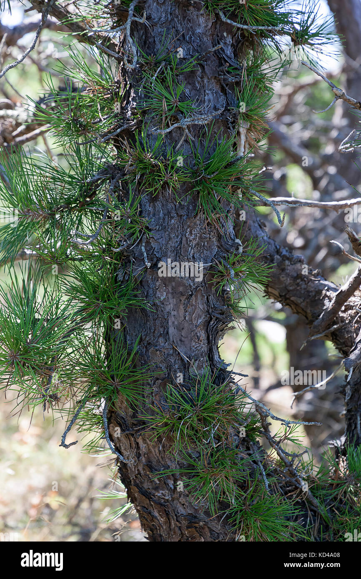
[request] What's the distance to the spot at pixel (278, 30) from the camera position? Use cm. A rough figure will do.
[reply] Approx. 121 cm.
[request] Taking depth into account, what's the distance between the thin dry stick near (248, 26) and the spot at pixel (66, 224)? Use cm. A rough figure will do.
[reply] Approx. 50 cm.
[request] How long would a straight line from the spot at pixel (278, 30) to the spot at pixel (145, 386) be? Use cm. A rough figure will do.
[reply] Approx. 73 cm.
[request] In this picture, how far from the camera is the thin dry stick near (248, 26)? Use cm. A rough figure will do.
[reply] Approx. 114 cm.
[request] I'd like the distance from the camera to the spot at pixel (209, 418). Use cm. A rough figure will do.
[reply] Approx. 112 cm.
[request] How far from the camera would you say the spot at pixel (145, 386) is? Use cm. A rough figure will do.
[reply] Approx. 115 cm.
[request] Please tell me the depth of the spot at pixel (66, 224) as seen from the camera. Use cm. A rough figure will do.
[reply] Approx. 117 cm.
